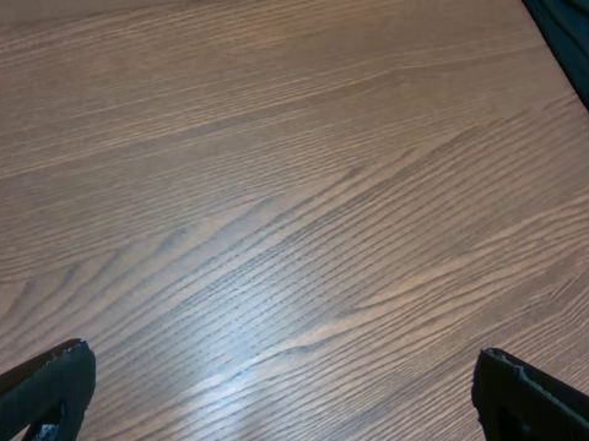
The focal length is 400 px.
- Work out how far pixel (x=301, y=37) is from the camera's viewpoint. No need to be exact.
- From the viewpoint of this photo, pixel (x=301, y=37) is 18 in away.
- What is the distance between the camera and pixel (x=333, y=259)? No need to be exact.
- From the viewpoint of this photo, pixel (x=333, y=259) is 14 in away.
- In this picture, how far from the camera is pixel (x=102, y=275)? No need to be exact.
- The distance from the camera to pixel (x=102, y=275) comes out to 12 in.
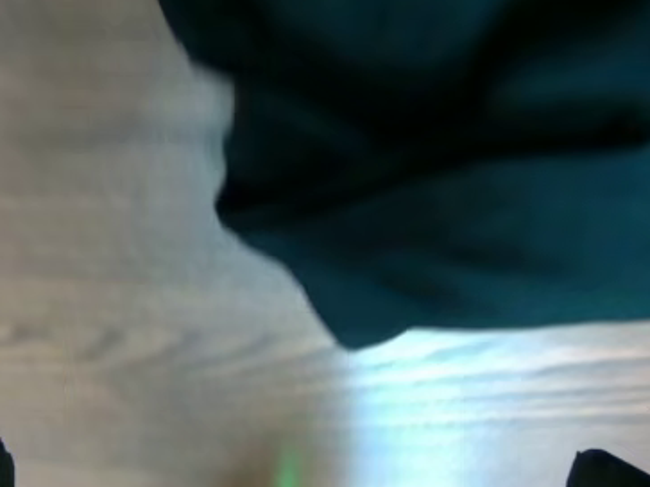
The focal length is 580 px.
- Work out how far pixel (x=2, y=419) is from the camera's viewpoint. No need to be exact.
- From the viewpoint of this photo, pixel (x=2, y=419) is 11 in away.
- What is the distance between the camera and pixel (x=163, y=446)? No need to be exact.
- From the viewpoint of this photo, pixel (x=163, y=446) is 11 in away.
- In this picture, how far from the camera is pixel (x=203, y=414)? No need to be exact.
- The distance from the camera to pixel (x=203, y=414) comes out to 10 in.
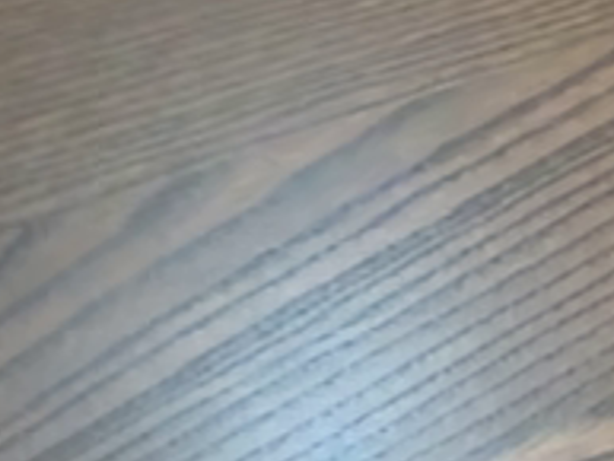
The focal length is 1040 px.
- Work out how far pixel (x=243, y=182) is from the camera's viewpoint. No need to be exact.
- From the viewpoint of this photo, pixel (x=243, y=182) is 13 in away.
- What is the distance between the camera and pixel (x=46, y=163)? No need to be exact.
- From the viewpoint of this photo, pixel (x=46, y=163) is 13 in away.
- In this picture, how far from the camera is pixel (x=33, y=252)? No need to be exact.
- The distance from the camera to pixel (x=33, y=252) comes out to 13 in.
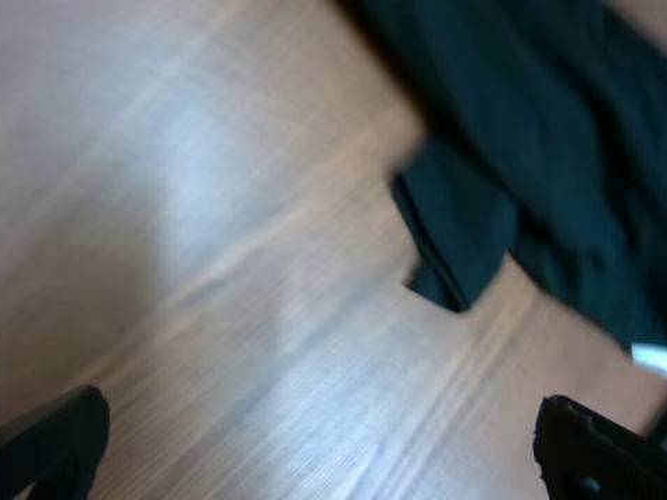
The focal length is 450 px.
- Work out how far pixel (x=491, y=368) is from the camera's viewpoint. No need to be exact.
- From the viewpoint of this photo, pixel (x=491, y=368) is 13 in away.
- What is the distance between the camera and pixel (x=596, y=28)? No need to be exact.
- From the viewpoint of this photo, pixel (x=596, y=28) is 13 in away.
- In this picture, how far from the camera is pixel (x=609, y=454)? No need to be exact.
- The distance from the camera to pixel (x=609, y=454) comes out to 3 in.
